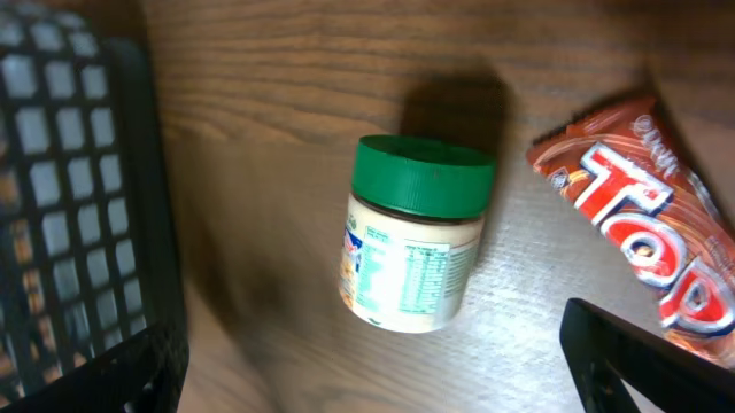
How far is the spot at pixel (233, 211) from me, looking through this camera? 30.6 cm
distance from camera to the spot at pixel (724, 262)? 14.6 cm
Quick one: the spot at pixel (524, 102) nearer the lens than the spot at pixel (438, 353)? yes
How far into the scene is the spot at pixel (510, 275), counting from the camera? 20.4 cm
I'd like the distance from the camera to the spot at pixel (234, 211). 30.6 cm
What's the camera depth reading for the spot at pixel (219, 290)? 34.1 cm
